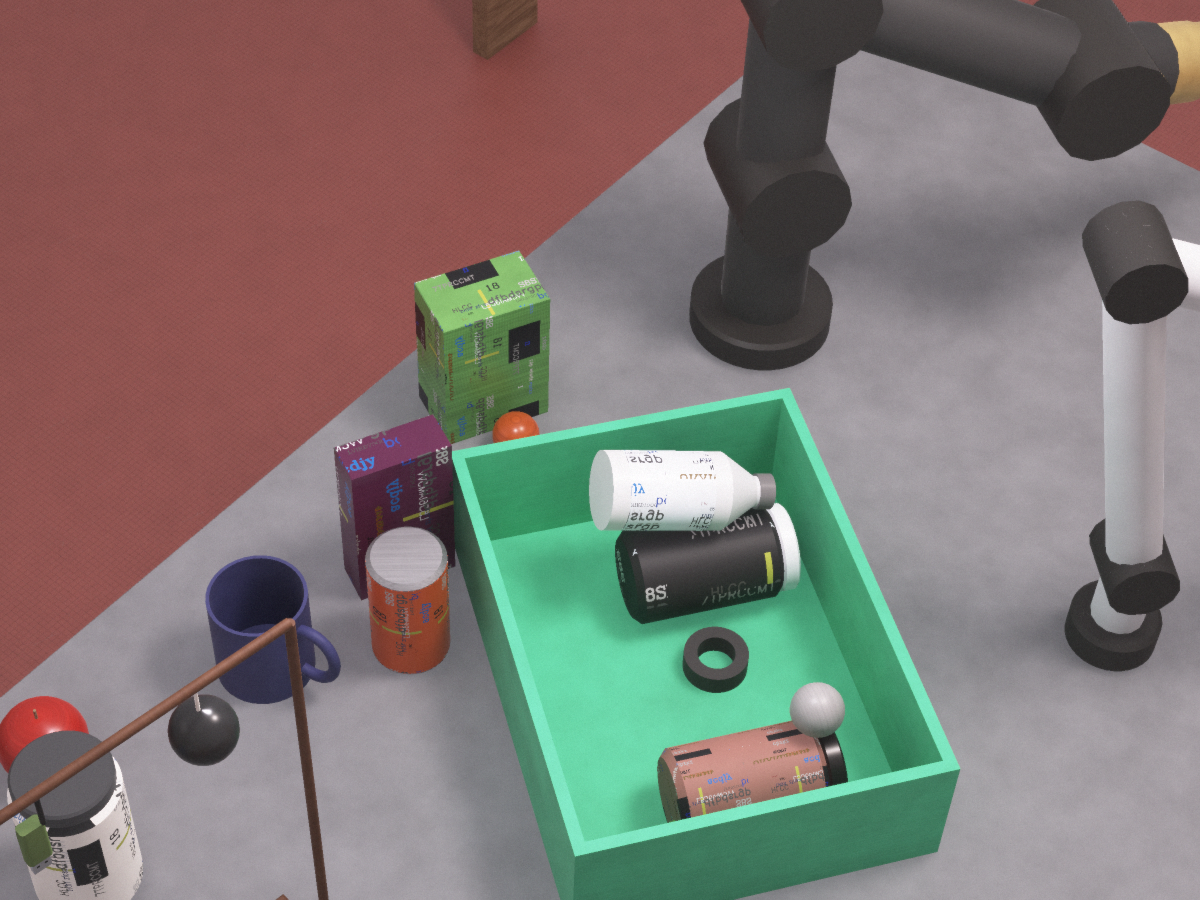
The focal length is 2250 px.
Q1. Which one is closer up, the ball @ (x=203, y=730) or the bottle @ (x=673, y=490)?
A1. ball

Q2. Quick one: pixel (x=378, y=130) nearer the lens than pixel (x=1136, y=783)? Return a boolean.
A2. False

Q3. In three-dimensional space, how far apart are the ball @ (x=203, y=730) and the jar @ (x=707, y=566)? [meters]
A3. 0.63

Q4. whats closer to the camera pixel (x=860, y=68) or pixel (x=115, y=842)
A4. pixel (x=115, y=842)

